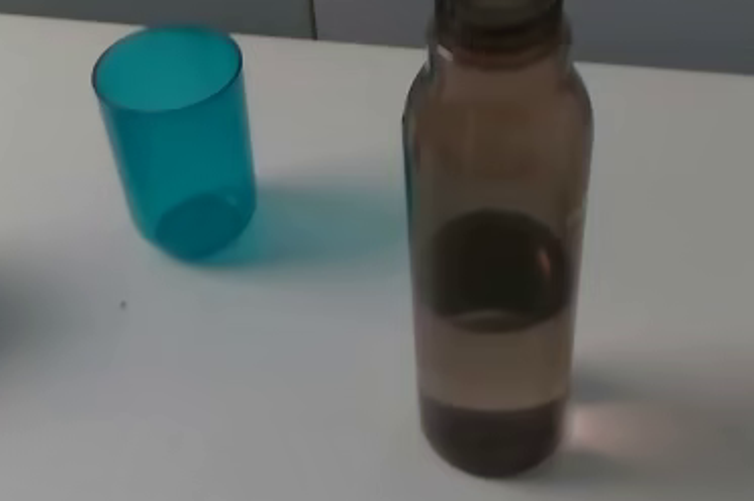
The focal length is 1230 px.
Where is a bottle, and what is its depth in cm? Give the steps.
Location: (498, 130)
Endpoints: (409, 211), (583, 211)
Size in the image = 583 - 409 = 174 px
Real size ~ 6.0 cm
Distance from the camera = focal length * real size / size in the image = 1230 * 6.0 / 174 = 42.4 cm
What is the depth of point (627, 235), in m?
0.613
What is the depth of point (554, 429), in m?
0.509
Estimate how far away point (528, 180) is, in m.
0.403
